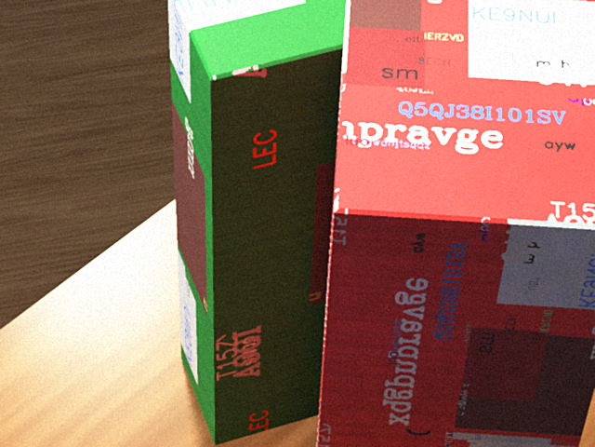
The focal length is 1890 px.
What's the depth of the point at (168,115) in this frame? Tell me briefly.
Maybe 2.362 m.
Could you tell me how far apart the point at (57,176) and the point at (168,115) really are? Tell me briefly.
Looks like 0.166 m.
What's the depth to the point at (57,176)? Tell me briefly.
Somewhere near 2.296 m.
